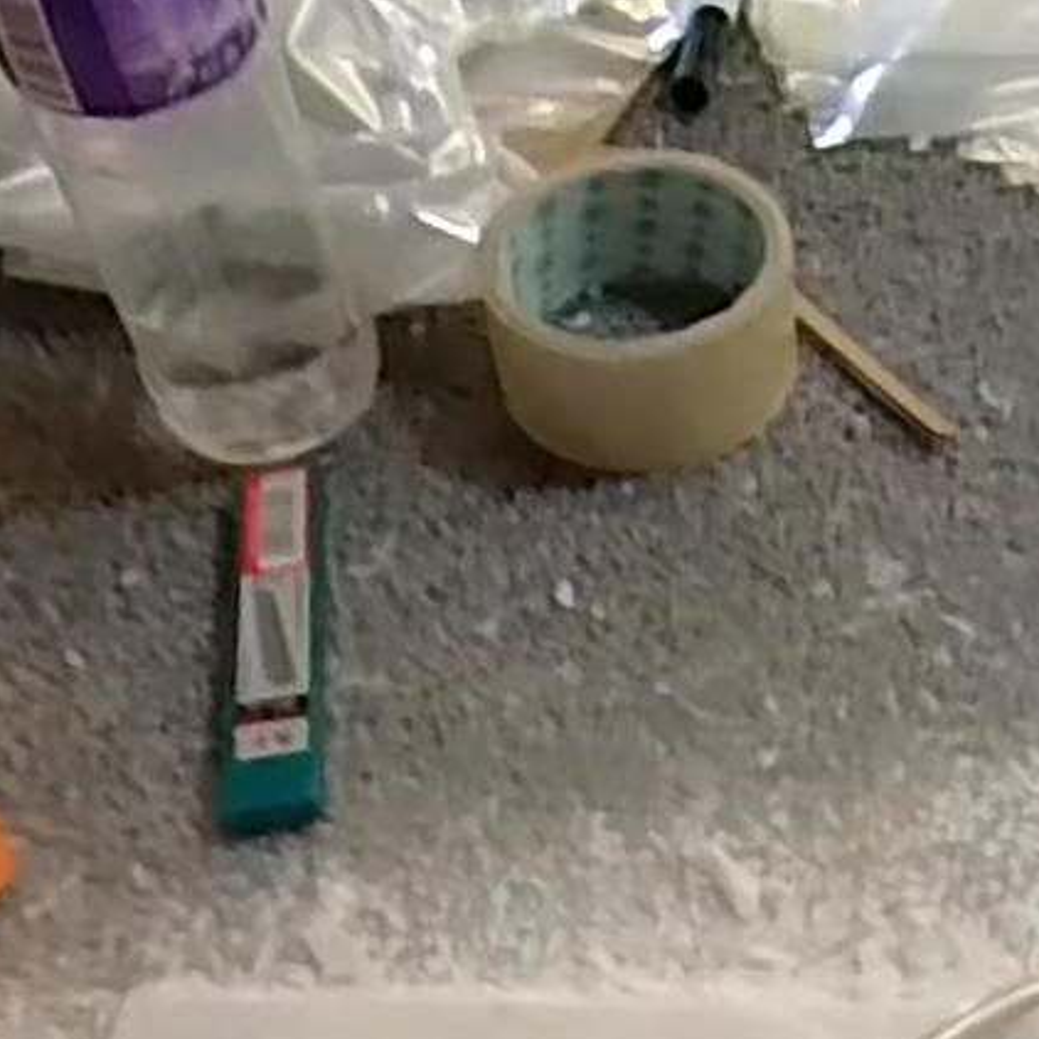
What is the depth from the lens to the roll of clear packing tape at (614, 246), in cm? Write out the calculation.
Edge pixels: (636, 150), (636, 473)
Real span across the line of sight ≈ 9.4 cm
Span in the image = 473 - 150 = 323 px
Focal length ≈ 1740 px
Depth = focal length * real span / span in the image = 1740 * 9.4 / 323 = 50.6 cm
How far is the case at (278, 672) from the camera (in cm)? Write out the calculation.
Edge pixels: (274, 468), (269, 834)
Real span across the line of sight ≈ 9.6 cm
Span in the image = sqrt((274 - 269)^2 + (834 - 468)^2) = 366 px
Depth = focal length * real span / span in the image = 1740 * 9.6 / 366 = 45.6 cm
